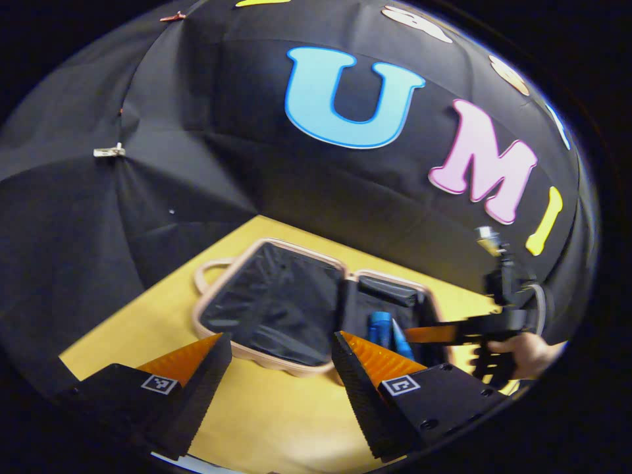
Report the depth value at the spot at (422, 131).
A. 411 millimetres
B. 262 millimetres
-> A.
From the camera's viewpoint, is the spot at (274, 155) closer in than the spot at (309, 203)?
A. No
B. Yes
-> B.
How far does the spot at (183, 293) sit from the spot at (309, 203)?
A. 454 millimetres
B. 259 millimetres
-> A.
